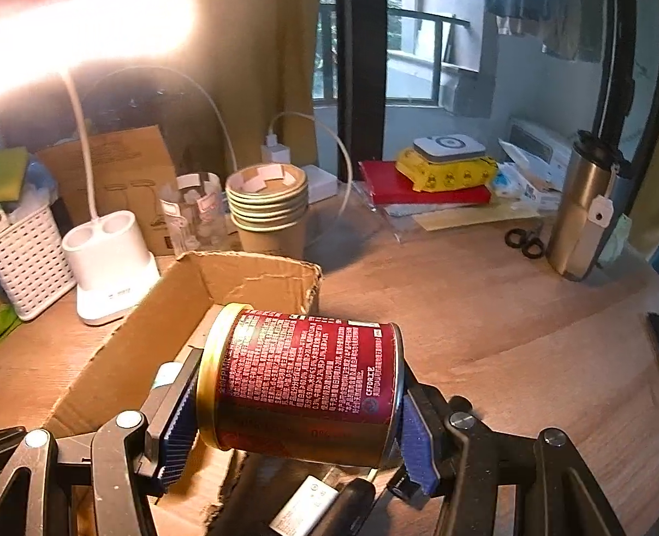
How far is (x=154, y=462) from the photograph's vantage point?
0.198 feet

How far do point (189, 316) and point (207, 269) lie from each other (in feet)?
0.153

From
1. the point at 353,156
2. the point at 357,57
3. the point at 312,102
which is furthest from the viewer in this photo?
the point at 353,156

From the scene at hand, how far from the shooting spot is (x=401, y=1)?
5.510ft

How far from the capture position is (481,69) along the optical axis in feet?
5.763

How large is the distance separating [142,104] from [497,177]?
518 millimetres

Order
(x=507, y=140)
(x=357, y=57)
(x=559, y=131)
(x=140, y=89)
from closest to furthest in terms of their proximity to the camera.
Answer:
1. (x=140, y=89)
2. (x=357, y=57)
3. (x=559, y=131)
4. (x=507, y=140)

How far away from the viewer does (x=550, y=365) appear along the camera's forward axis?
0.855 ft

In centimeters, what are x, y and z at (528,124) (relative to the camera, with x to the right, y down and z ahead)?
(141.1, -97.5, 188.9)

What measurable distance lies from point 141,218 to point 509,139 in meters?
2.466

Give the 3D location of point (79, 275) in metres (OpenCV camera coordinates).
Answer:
(-0.270, 0.009, 0.294)

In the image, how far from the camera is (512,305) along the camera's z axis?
321 millimetres

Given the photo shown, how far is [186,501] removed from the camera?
0.567 ft

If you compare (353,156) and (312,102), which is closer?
(312,102)

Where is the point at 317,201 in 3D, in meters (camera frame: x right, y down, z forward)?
(-0.017, -0.095, 0.478)

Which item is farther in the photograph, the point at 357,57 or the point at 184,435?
the point at 357,57

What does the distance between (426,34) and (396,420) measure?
246.4 centimetres

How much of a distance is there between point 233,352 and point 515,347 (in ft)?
0.925

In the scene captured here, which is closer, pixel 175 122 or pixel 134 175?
pixel 134 175

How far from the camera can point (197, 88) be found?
356 mm

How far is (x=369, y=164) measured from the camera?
0.486 m

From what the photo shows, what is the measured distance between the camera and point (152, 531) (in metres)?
0.042

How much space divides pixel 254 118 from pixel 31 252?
0.331 m
